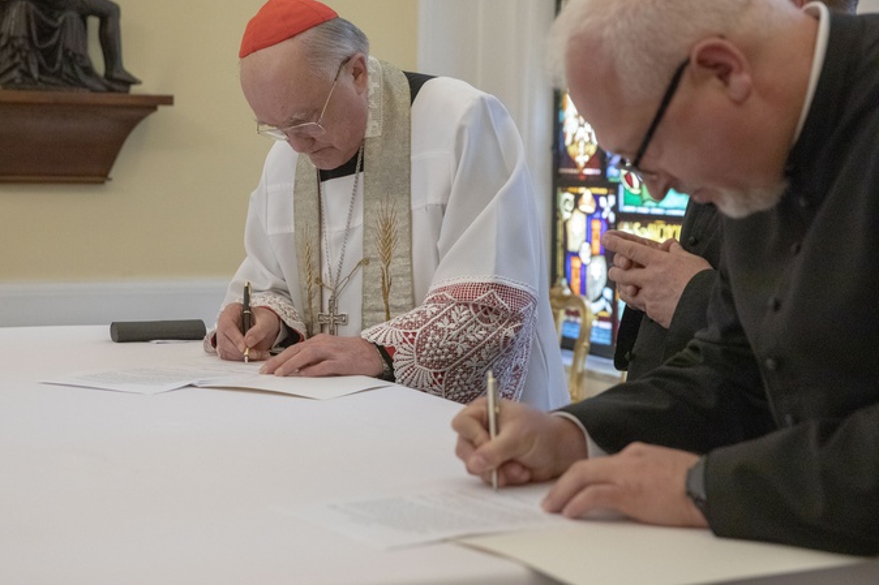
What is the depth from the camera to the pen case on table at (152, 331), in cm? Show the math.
Edge pixels: (109, 333), (206, 329)
Physical span parallel to the image plane ~ 31.4 cm
Span in the image = sqrt((206 - 109)**2 + (333 - 329)**2) = 97 px
Focal length ~ 1260 px
Distance = focal length * physical span / span in the image = 1260 * 31.4 / 97 = 407.9 cm
